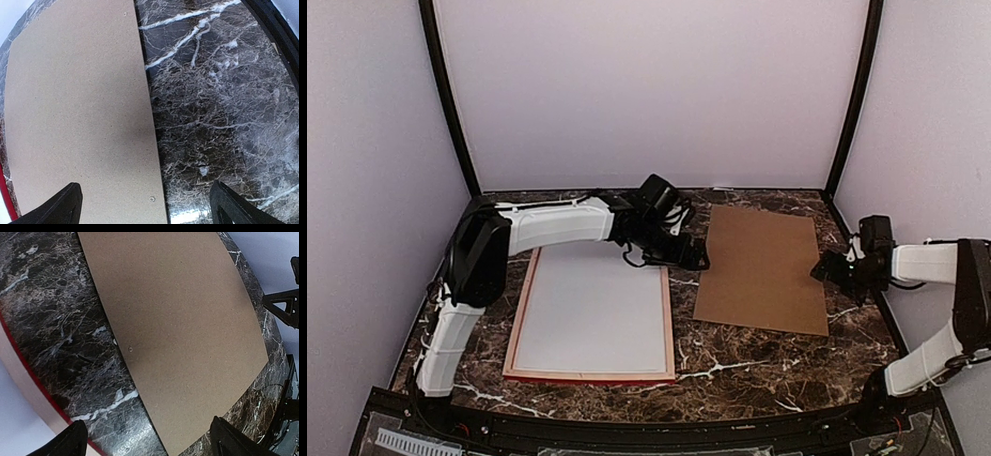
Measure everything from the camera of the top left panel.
**Question:** Forward distance along the tool axis, fingertips to the board at (x=79, y=107)? Answer in centimetres.
**Answer:** approximately 8.3cm

**Question:** Does the board at (x=79, y=107) appear on the left or right relative to the tool tip?
**Answer:** left

**Question:** vertical gripper-frame offset to the board at (x=79, y=107)? Answer in centimetres.
**Answer:** up 2.4cm

